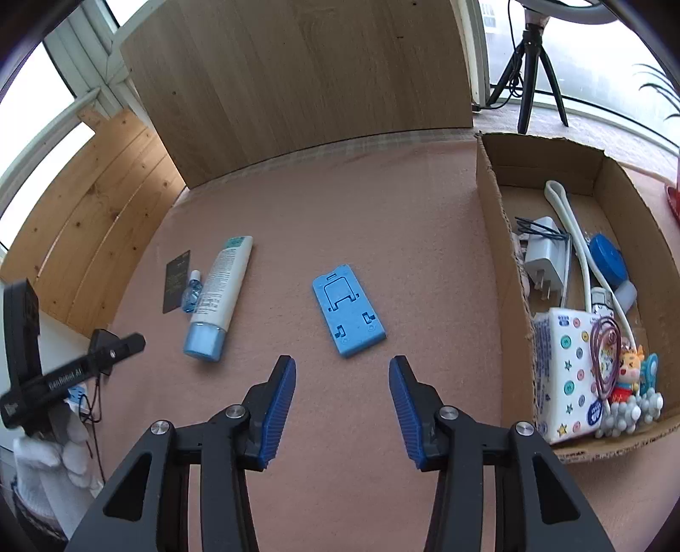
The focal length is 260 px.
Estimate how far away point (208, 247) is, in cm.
32.3
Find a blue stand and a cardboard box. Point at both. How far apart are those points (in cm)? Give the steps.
Blue stand: at (347, 315), depth ≈ 20.3 cm
Cardboard box: at (495, 238), depth ≈ 17.2 cm
Difference across the image ≈ 12.7 cm
Depth difference = 20.3 - 17.2 = 3.1 cm
Total distance = sqrt(difference across the image^2 + depth difference^2) = sqrt(12.7^2 + 3.1^2) = 13.1 cm
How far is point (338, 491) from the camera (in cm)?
14.4
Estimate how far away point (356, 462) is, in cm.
15.2
